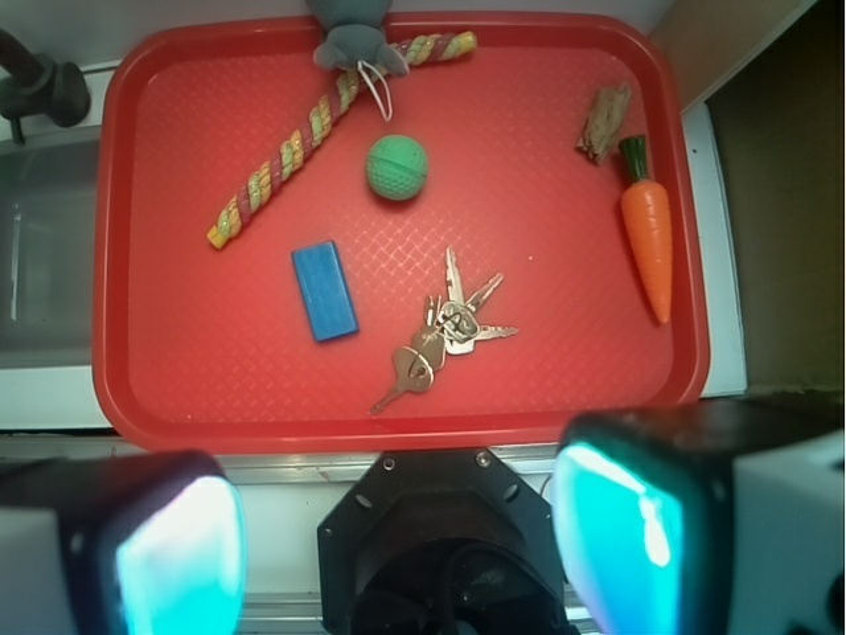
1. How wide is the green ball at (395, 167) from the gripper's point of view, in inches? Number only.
1.6
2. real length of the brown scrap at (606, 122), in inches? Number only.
2.3
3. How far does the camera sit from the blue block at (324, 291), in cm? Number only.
30.3
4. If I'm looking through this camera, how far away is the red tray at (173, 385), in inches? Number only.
12.0
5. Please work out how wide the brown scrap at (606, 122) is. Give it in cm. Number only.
2.6
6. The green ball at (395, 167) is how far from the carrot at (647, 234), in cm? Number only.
18.1
